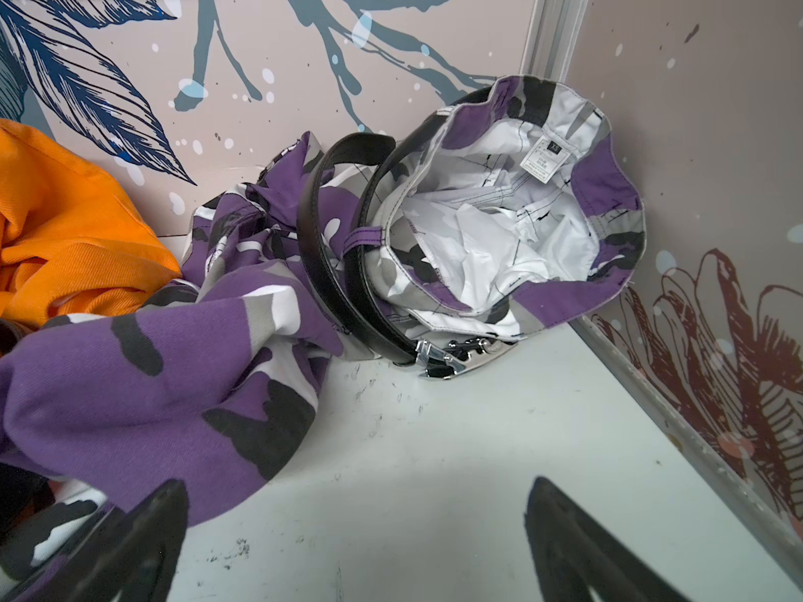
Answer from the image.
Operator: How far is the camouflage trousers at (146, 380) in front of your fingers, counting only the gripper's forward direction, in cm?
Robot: 4.8 centimeters.
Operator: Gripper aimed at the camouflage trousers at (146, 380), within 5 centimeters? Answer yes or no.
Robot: No.
